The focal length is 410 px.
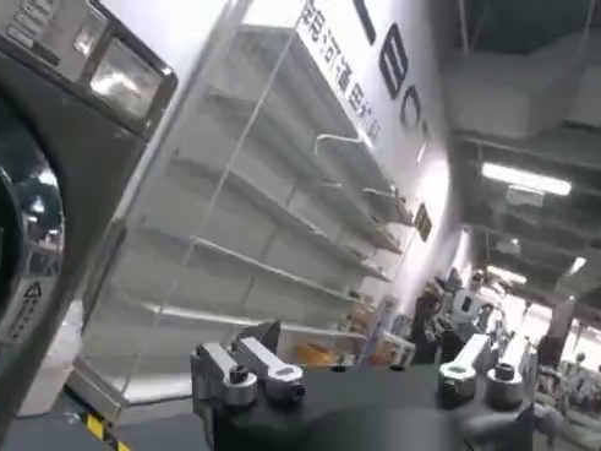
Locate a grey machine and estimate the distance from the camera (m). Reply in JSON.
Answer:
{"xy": [18, 185], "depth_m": 0.597}

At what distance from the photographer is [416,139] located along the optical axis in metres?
4.87

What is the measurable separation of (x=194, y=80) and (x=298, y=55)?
512 mm

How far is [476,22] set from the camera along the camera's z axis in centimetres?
432.0

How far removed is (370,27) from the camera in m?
3.22

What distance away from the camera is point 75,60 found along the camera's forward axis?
60.2cm

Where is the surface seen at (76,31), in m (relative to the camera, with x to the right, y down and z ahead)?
(-0.305, -0.265, 0.590)

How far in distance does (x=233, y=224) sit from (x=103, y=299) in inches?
34.42

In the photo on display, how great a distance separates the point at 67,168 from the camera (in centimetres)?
64.7

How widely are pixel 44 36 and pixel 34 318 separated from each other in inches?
15.89

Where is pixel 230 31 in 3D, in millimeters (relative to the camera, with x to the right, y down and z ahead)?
(-313, -882, 1896)

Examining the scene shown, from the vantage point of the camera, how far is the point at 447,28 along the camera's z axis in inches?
176.89

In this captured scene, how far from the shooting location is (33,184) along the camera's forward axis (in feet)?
2.00

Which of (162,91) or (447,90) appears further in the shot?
(447,90)

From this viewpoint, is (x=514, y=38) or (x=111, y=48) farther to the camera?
(x=514, y=38)

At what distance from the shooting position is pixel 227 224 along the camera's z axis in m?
2.40

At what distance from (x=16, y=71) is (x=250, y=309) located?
2.45 meters

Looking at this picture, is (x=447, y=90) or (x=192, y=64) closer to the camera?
(x=192, y=64)
